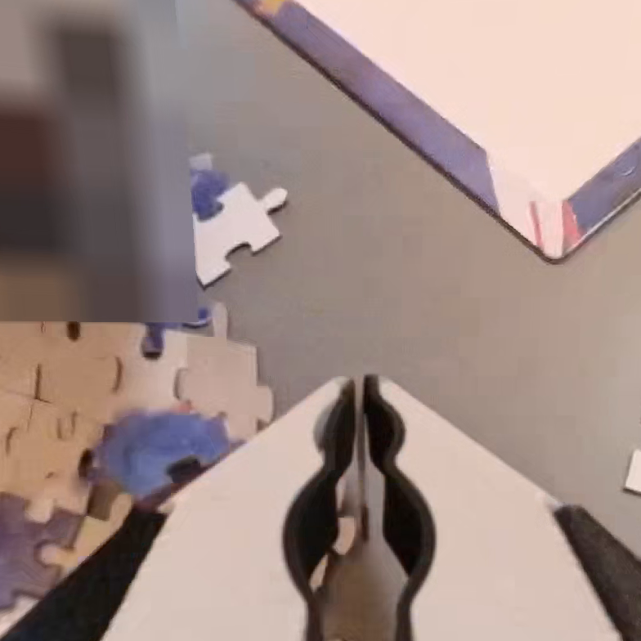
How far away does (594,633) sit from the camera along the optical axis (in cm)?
6.8

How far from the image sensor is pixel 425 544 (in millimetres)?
86

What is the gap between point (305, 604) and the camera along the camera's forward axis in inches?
2.94

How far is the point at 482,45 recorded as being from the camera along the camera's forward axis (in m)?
0.25

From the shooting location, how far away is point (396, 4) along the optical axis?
0.891ft

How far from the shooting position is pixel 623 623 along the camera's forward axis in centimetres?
6.9
